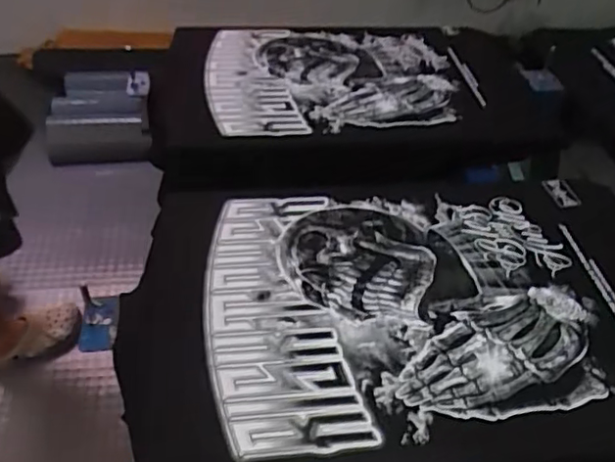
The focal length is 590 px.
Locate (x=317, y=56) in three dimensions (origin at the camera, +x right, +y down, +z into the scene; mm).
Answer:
(18, -308, 1048)

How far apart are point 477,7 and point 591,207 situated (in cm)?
190.6

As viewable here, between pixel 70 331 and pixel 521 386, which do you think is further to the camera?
pixel 70 331

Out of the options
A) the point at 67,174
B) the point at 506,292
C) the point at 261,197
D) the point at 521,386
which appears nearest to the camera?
the point at 521,386

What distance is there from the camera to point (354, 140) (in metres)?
0.90

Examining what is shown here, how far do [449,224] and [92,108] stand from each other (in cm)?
175.1

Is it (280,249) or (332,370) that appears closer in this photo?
(332,370)

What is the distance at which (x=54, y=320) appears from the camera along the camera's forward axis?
1.54 m

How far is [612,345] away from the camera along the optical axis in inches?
25.14

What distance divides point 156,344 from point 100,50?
2.02m

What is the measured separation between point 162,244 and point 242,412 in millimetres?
259

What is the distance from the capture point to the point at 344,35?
3.687 feet

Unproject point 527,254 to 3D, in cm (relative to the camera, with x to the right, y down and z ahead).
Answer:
(27.1, 3.0, 73.4)

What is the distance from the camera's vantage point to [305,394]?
1.905ft

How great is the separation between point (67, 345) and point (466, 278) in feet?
3.89

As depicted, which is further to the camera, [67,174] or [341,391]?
[67,174]

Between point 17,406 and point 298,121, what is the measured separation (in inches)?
42.78

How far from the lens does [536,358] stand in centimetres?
62.6

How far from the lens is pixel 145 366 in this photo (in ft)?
2.04

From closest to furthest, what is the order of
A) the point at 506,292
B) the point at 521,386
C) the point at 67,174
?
the point at 521,386 → the point at 506,292 → the point at 67,174

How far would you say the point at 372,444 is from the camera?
1.787ft

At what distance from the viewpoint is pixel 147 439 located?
0.55 metres

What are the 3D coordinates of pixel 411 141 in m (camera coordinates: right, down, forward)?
(0.160, -0.137, 0.910)
